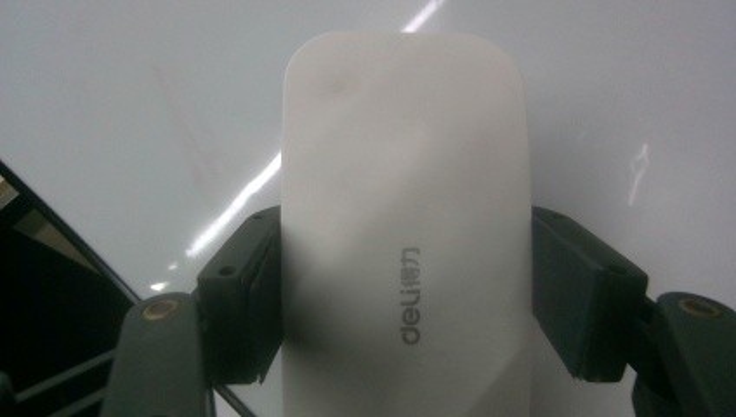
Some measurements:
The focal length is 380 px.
**Say whether the surface at <35, 110> is located less than 2 inches from the camera that shot this.
[a] Yes
[b] No**
b

**Estimate the camera's range to the surface at <556, 273>.
[a] 2 inches
[b] 3 inches**
b

**What depth would a depth sensor at the camera report for the surface at <446, 395>?
[a] 8 inches
[b] 4 inches
[c] 12 inches
[d] 5 inches**
b

**Depth estimate for the surface at <164, 226>, please.
[a] 7 inches
[b] 5 inches**
b

**Is the surface at <518, 317> more than 6.6 inches from where the picture was taken?
[a] No
[b] Yes**
a

**Depth to the surface at <478, 72>, please.
[a] 7 inches
[b] 4 inches
[c] 2 inches
[d] 1 inch**
b

**Depth estimate for the surface at <429, 301>, please.
[a] 4 inches
[b] 7 inches**
a

